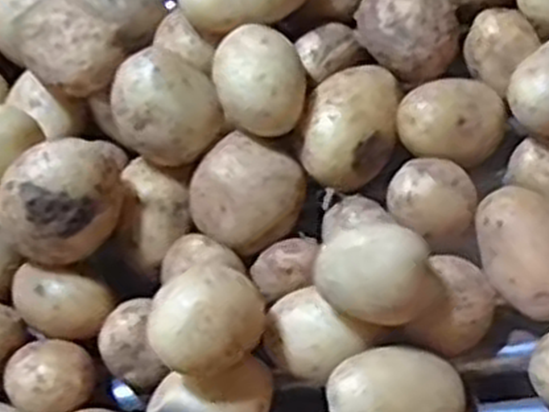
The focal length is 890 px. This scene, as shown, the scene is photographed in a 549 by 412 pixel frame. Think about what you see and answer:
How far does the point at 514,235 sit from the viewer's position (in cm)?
39.2

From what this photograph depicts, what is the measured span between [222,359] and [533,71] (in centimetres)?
19.0

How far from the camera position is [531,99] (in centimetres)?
39.7

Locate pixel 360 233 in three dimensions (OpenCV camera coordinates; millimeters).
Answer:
(35, 11, 364)

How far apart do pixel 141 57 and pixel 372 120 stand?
0.11 meters

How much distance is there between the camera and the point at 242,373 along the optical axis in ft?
1.27

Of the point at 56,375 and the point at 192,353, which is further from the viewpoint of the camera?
the point at 56,375

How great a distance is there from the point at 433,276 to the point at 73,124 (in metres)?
0.20

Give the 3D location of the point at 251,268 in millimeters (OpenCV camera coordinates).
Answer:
(-10, 30, 423)

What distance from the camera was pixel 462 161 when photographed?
1.383ft

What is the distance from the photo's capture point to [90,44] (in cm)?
43.1

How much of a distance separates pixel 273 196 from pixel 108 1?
0.13m

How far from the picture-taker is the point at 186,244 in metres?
0.41

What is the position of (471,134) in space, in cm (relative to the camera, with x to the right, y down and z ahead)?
(9.4, -3.5, 42.0)

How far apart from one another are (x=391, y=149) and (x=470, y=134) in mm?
40

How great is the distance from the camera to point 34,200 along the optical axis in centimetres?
39.1

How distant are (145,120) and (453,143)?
0.462 ft

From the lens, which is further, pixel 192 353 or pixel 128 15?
pixel 128 15

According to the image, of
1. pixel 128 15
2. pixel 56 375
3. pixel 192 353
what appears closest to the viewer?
pixel 192 353

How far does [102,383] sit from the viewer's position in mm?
437

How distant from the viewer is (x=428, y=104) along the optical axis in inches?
16.53

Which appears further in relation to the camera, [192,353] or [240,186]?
[240,186]

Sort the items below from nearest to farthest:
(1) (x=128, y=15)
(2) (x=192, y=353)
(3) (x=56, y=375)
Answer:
(2) (x=192, y=353) < (3) (x=56, y=375) < (1) (x=128, y=15)
